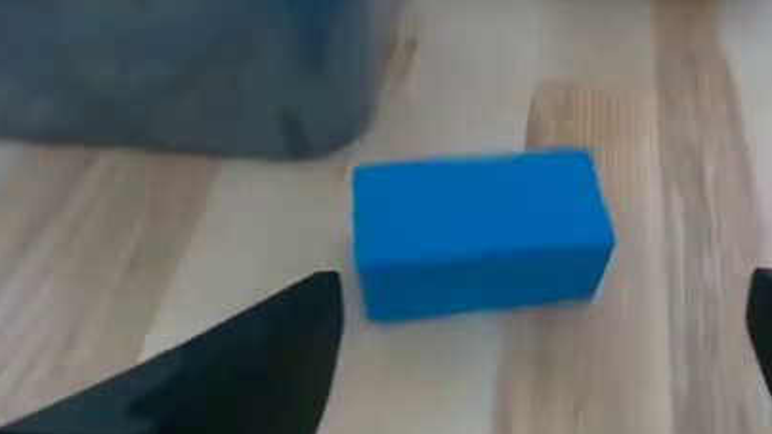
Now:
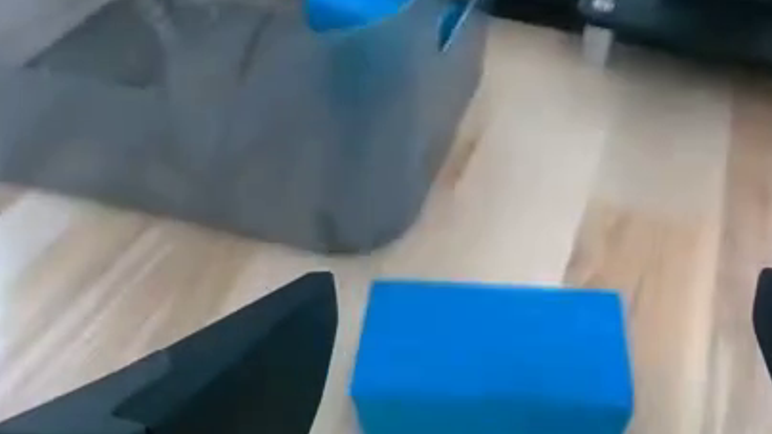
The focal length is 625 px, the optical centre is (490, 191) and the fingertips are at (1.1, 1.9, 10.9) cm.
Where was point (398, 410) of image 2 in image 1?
[400, 282]
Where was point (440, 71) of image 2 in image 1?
out of view
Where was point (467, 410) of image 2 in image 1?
[471, 269]
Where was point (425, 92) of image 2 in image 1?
out of view
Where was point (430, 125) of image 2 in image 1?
[379, 21]
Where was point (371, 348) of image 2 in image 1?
[367, 229]
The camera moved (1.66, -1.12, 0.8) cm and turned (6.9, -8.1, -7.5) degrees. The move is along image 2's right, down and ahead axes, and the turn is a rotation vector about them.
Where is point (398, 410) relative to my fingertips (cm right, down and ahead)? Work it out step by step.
In image 1: (400, 282)
Lens distortion: small
Corrected for the turn = (400, 282) rotated by (-6.9, 8.1, 7.5) degrees = (472, 352)
Disparity in x = 472 - 398 = 74 px
Pixels from centre = 472 - 490 = -18 px
Depth = (focal length * move right - pixels from centre * move ahead) / disparity = (625 * 1.66 - (-18) * 0.8) / 74 = (1037.5 - (-14.4)) / 74 = 1051.9 / 74 = 14.2 cm
Right of the camera = (x - centre x) * depth / focal length = (398 - 490) * 14.2 / 625 = -2.1 cm
Down from the camera = (y - centre y) * depth / focal length = (410 - 191) * 14.2 / 625 = 5.0 cm
Offset = (right, down, depth) - fingertips = (-2.1, 5.0, 14.2) - (1.1, 1.9, 10.9) = (-3.2, 3.1, 3.3) cm
Between the fingers? no
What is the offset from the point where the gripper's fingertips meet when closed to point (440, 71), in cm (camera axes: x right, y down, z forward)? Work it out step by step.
In image 1: out of view, so can't triangulate
Depth by eye ~ 17.9 cm
Right of the camera = (x - centre x) * depth / focal length = (440 - 490) * 17.9 / 625 = -1.4 cm
Down from the camera = (y - centre y) * depth / focal length = (71 - 191) * 17.9 / 625 = -3.4 cm
Offset = (right, down, depth) - fingertips = (-1.4, -3.4, 17.9) - (1.1, 1.9, 10.9) = (-2.5, -5.3, 7.0) cm
Between the fingers? no
